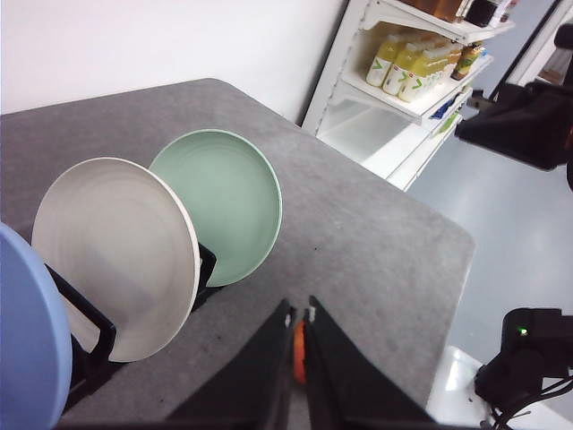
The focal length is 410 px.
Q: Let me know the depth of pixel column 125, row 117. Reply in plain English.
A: 80.1 cm from the camera.
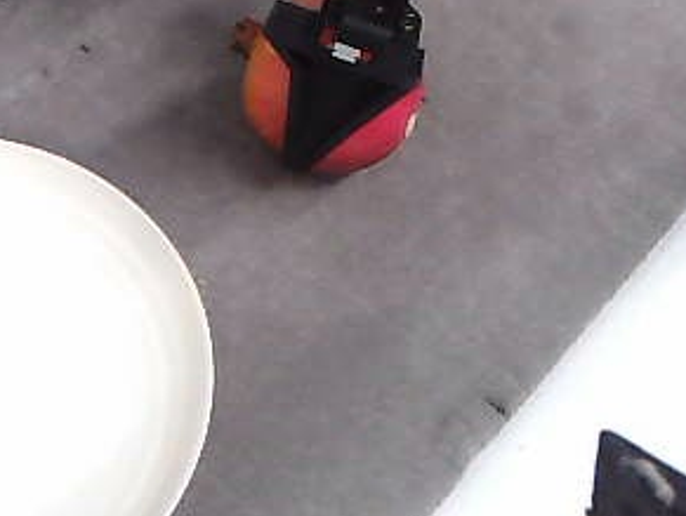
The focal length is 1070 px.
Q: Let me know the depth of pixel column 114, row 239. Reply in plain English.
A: 43.9 cm from the camera.
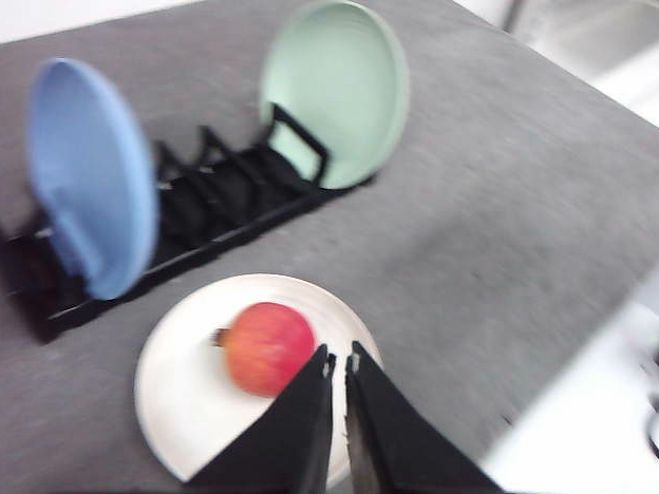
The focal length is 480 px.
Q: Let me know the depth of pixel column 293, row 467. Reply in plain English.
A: 7.3 cm from the camera.
